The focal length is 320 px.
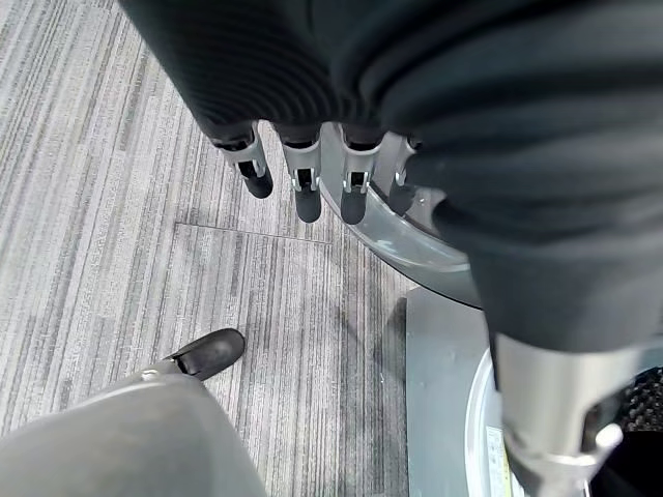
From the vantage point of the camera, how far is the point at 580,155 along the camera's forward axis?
4.7 cm

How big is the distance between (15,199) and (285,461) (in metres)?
0.606

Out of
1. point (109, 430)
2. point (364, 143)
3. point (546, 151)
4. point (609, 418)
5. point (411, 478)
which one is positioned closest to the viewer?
point (546, 151)

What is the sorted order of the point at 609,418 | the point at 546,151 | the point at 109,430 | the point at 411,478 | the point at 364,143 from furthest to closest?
the point at 411,478 → the point at 109,430 → the point at 364,143 → the point at 609,418 → the point at 546,151

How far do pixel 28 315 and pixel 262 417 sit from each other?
38.8 cm

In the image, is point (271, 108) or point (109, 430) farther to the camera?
point (109, 430)

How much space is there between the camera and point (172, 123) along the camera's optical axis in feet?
1.982

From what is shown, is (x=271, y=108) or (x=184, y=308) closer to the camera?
(x=271, y=108)

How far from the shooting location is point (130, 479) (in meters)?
0.129

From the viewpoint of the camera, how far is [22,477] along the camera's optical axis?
0.382 ft

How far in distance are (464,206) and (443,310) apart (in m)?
0.478

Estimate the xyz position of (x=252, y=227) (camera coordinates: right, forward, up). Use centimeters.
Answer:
(-16.1, 60.4, 7.6)

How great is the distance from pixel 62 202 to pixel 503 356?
67.8 cm

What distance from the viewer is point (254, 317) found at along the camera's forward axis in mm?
571

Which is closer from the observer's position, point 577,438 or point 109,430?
point 577,438

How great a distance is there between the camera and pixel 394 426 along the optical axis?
23.60 inches

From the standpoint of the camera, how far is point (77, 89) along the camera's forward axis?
0.569 metres

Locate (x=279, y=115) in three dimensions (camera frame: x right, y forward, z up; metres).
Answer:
(-0.015, 0.082, 0.039)

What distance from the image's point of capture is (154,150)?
585mm

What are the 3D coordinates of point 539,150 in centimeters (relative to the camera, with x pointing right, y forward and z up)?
(3.1, 4.9, 1.8)

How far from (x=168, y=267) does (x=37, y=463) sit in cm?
47.1

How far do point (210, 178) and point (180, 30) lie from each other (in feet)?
1.948

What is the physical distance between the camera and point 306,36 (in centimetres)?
5.8
